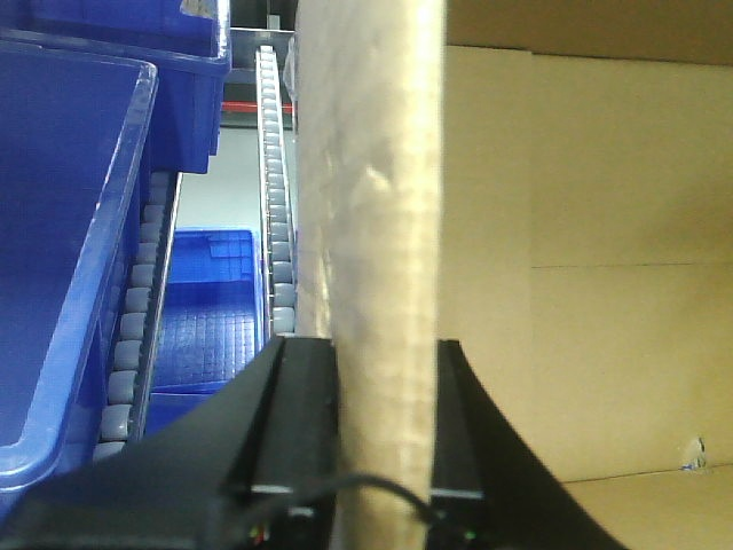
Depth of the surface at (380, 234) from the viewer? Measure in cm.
8 centimetres
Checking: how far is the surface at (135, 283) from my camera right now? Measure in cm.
61 centimetres
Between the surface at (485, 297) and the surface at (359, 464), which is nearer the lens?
The surface at (359, 464)
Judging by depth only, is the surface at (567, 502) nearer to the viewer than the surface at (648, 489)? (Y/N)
Y
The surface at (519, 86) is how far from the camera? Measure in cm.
32 centimetres
